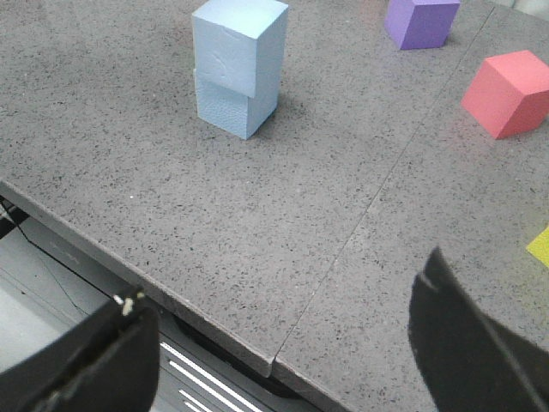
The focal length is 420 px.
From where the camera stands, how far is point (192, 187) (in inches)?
15.05

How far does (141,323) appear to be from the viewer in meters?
0.10

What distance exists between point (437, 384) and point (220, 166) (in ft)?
1.05

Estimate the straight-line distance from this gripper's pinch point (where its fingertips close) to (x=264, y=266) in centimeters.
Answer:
22.5

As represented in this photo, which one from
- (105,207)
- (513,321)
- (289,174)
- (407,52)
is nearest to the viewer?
(513,321)

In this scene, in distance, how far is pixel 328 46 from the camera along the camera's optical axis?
0.54m

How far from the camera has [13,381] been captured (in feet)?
0.23

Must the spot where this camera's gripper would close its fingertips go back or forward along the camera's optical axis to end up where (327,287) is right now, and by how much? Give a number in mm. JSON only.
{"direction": "forward", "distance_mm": 216}

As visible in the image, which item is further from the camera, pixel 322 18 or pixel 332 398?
pixel 322 18

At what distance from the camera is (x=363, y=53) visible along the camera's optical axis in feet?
1.75

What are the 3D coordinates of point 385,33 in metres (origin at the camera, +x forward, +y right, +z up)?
(0.564, 0.151, 0.215)

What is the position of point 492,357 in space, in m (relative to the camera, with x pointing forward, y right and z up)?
(0.076, 0.039, -0.029)

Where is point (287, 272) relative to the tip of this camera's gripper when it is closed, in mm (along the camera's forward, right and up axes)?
(221, 10, -29)

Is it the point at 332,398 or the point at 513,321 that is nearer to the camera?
the point at 332,398

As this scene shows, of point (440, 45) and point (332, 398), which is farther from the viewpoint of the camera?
point (440, 45)

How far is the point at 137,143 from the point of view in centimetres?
41.0

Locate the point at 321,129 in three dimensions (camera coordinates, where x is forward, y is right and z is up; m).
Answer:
(0.442, 0.052, 0.070)

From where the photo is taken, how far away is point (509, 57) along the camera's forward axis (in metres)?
0.44

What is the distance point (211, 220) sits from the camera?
14.28 inches

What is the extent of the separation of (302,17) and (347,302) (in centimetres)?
40.5

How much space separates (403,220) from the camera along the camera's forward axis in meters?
0.38

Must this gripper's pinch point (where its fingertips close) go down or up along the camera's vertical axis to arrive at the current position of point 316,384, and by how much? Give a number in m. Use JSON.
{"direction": "down", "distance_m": 0.095}

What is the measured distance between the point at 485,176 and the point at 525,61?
133 millimetres

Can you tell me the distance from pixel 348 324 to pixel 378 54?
357 millimetres

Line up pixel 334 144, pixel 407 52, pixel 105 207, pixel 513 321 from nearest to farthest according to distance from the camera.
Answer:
pixel 513 321 → pixel 105 207 → pixel 334 144 → pixel 407 52

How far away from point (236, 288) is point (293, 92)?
0.806 ft

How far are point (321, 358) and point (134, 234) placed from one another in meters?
0.18
